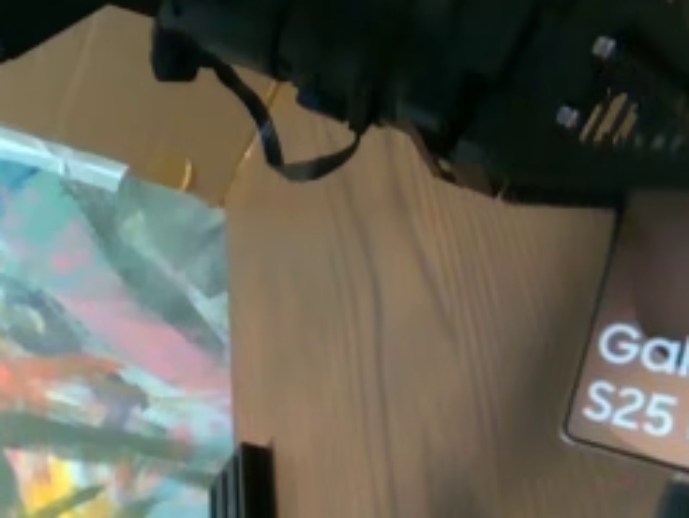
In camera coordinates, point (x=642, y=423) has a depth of 0.300 m.
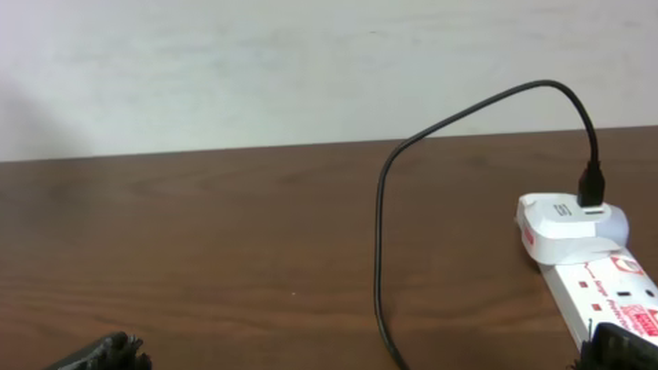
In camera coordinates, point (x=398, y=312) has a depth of 0.323 m.
